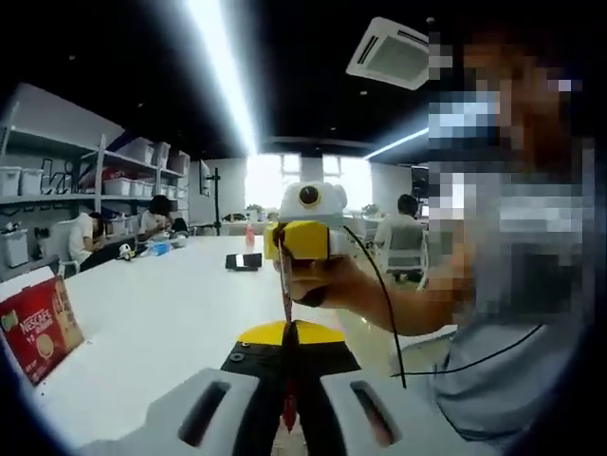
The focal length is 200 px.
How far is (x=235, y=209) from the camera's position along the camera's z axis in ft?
16.396

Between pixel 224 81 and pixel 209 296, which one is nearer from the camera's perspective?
pixel 209 296

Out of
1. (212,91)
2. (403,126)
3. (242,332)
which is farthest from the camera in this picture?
(403,126)

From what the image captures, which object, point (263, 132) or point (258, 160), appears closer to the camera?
point (263, 132)

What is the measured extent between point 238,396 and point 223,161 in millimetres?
5624

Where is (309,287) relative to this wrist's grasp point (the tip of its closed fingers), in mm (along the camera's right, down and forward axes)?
(18, 13, 90)

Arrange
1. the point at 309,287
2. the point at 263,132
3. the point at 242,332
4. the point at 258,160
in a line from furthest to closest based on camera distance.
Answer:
the point at 258,160 → the point at 263,132 → the point at 242,332 → the point at 309,287

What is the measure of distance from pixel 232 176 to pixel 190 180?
3.869ft

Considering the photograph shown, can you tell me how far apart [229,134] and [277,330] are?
448.9cm

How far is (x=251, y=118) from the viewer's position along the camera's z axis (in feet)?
10.484

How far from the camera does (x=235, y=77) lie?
1.808 meters

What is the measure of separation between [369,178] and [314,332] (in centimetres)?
563.9

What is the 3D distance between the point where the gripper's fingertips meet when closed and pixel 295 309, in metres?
0.435

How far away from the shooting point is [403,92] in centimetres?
192.4

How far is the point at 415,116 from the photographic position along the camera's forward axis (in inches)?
99.00

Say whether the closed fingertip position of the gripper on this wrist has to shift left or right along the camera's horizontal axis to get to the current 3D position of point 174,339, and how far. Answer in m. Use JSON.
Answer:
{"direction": "left", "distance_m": 0.268}

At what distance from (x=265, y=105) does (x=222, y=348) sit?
3.327m

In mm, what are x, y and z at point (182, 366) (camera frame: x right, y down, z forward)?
(-210, 253, 262)

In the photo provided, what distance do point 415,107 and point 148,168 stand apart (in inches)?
175.26

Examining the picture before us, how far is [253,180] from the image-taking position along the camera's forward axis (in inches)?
198.02

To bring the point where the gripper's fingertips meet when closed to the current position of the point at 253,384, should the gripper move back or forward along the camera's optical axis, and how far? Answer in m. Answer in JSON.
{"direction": "back", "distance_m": 0.072}

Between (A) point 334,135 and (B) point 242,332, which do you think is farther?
(A) point 334,135

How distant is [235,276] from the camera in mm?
781

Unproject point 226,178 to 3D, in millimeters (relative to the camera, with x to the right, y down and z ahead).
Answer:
(-1847, -1376, 4993)

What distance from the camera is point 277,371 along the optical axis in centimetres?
6.3

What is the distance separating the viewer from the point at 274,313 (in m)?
0.502

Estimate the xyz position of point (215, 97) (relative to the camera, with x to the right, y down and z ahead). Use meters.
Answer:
(-1.177, -1.952, 2.308)
